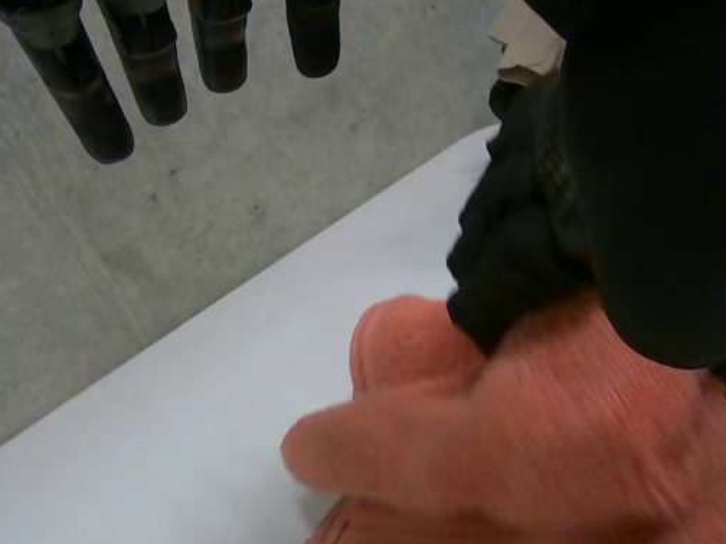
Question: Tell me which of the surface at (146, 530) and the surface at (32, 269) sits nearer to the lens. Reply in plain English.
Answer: Between the surface at (146, 530) and the surface at (32, 269), the lens is nearest to the surface at (146, 530).

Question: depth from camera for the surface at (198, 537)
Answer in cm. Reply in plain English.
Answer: The camera is separated from the surface at (198, 537) by 32.2 cm.

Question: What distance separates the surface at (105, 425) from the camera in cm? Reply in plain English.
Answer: The distance from the camera to the surface at (105, 425) comes out to 51.5 cm.

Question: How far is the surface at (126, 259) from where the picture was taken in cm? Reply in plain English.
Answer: Looking through the camera, the surface at (126, 259) is about 65.3 cm away.

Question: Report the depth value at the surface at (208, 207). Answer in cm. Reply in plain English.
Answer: The camera sees the surface at (208, 207) at a depth of 71.1 cm.

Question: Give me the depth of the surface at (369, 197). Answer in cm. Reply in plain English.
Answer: The surface at (369, 197) has a depth from the camera of 86.3 cm.

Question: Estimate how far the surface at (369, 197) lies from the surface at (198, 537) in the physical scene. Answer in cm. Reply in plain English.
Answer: The estimated distance from the surface at (369, 197) to the surface at (198, 537) is 61.3 cm.

